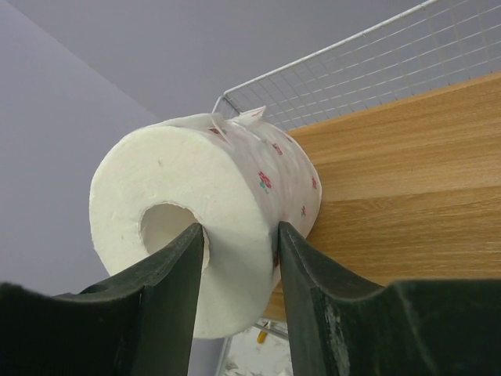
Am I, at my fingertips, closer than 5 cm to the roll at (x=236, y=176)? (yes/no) yes
